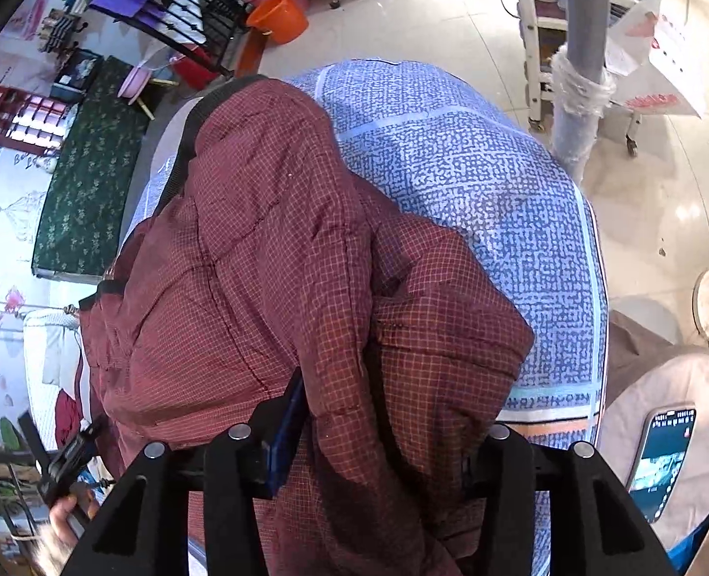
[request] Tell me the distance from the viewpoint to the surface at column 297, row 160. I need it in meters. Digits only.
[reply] 0.110
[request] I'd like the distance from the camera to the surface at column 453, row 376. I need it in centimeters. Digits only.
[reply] 7.6
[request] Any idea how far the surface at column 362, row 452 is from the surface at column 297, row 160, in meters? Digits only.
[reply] 0.104
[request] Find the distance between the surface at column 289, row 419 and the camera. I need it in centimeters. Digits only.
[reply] 8.1
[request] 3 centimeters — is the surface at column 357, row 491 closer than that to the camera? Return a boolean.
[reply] False
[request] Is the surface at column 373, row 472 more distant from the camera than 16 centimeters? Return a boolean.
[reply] False
